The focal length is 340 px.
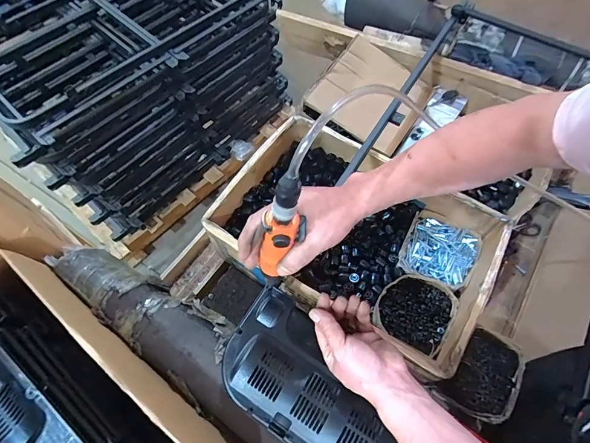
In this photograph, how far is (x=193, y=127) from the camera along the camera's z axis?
1.430m

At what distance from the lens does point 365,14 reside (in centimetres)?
105.6

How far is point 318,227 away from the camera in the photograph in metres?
0.390

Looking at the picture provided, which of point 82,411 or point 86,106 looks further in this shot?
point 86,106

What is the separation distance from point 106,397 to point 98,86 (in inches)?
38.12

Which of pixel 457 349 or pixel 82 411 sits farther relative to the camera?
pixel 457 349

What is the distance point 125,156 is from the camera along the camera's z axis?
1.283 metres

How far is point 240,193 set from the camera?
28.38 inches

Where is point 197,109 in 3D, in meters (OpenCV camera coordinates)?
(-0.381, -0.441, 1.348)

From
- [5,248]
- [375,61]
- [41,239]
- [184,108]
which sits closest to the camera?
[5,248]

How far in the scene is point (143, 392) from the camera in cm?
46.7

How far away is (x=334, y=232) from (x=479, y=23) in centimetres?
82.0

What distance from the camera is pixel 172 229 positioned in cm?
161.3

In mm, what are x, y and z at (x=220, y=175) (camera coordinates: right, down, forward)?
(-355, -219, 1643)

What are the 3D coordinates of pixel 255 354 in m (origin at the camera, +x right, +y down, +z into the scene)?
(-0.057, 0.193, 0.496)

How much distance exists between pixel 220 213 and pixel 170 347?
10.39 inches

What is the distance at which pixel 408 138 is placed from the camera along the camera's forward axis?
0.887 m

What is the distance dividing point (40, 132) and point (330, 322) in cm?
104.2

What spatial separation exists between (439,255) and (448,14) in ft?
2.211

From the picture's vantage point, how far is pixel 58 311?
503 mm

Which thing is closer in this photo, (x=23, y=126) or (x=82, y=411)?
(x=82, y=411)

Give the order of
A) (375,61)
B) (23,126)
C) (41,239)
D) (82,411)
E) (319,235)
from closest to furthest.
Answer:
(319,235), (82,411), (41,239), (375,61), (23,126)

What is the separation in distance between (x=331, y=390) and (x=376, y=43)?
2.829 feet
